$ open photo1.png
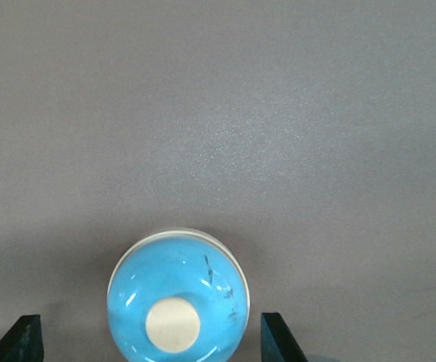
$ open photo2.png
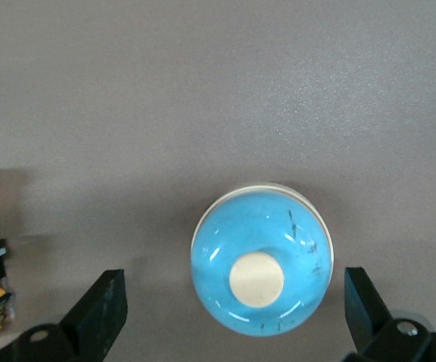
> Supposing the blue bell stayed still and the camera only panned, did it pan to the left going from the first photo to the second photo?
Yes
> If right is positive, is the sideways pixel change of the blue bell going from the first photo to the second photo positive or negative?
Positive
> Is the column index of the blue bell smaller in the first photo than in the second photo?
Yes
